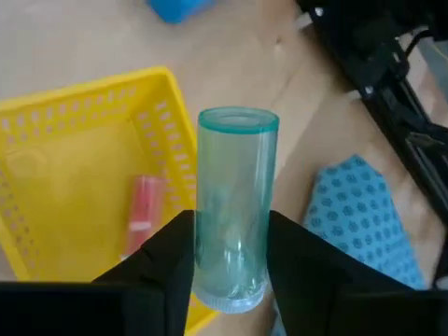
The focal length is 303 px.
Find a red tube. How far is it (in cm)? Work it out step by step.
Position in the image: (143, 214)
Endpoints: (128, 213), (161, 218)
Apparent span = √((161 - 128)² + (218 - 213)²) = 33 px
Physical span ≈ 2.3 cm
Distance from the camera = focal length × physical span / apparent span = 303 × 2.3 / 33 = 21.1 cm
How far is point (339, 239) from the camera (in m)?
0.28
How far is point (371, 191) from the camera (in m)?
0.30
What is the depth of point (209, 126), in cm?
8.4
